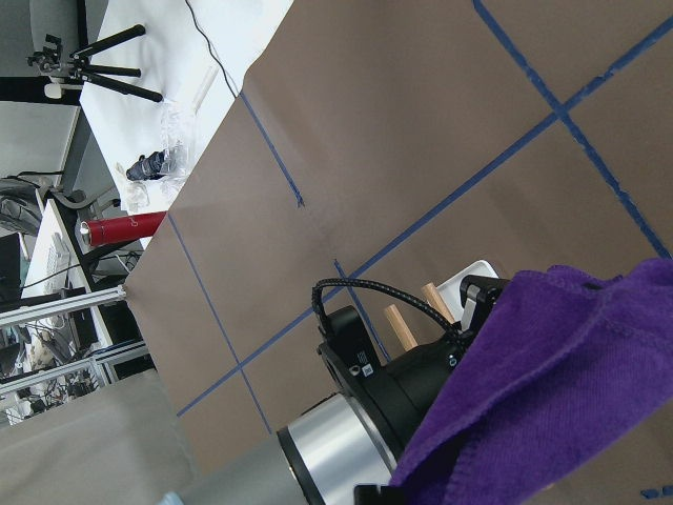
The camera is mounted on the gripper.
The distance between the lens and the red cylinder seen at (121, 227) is 124.2 centimeters.
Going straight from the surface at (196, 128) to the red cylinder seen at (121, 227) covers 32.2 centimeters.
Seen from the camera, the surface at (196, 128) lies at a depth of 118.1 centimeters.
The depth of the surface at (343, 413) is 30.1 centimeters.
